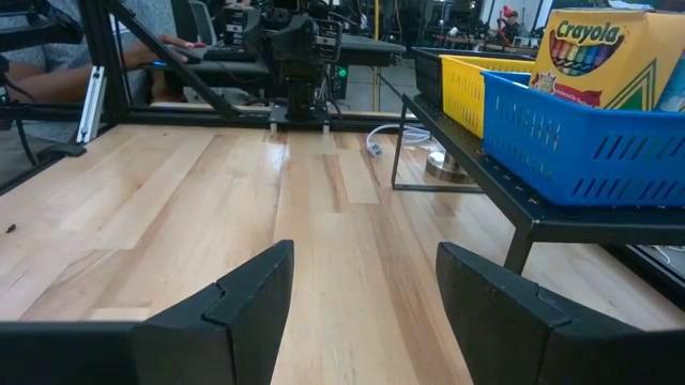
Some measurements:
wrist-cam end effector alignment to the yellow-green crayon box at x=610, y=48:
right by 13.3 centimeters and up by 6.4 centimeters
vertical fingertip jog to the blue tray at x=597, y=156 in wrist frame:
up by 1.2 centimeters
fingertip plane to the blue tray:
7.5 centimeters
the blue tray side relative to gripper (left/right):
right
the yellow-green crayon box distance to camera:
18.2 centimeters
